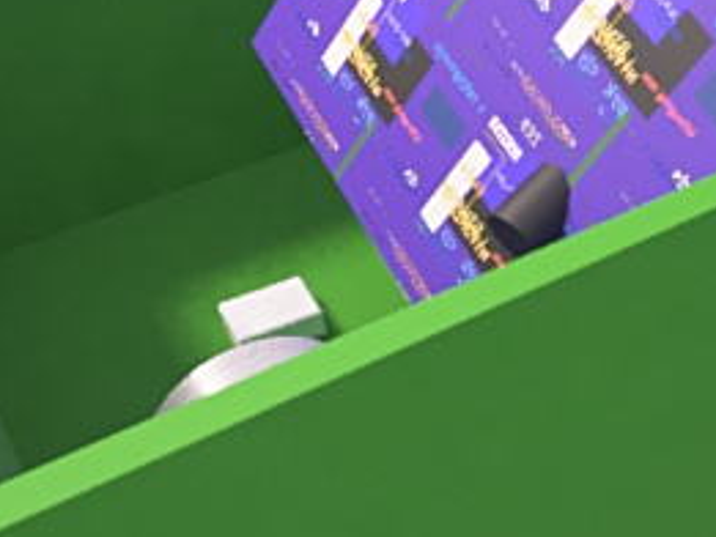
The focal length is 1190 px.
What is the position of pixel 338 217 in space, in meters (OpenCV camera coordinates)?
(-0.009, -0.026, 0.630)

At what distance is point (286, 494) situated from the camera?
0.240 m

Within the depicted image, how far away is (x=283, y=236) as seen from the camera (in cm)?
62.3

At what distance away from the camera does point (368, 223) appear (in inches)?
19.11

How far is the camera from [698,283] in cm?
26.6

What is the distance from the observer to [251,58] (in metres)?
0.642

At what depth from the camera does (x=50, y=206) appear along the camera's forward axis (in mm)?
638

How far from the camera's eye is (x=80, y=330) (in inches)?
23.09

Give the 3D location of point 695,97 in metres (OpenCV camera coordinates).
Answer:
(0.107, -0.055, 0.370)

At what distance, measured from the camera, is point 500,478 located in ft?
0.887
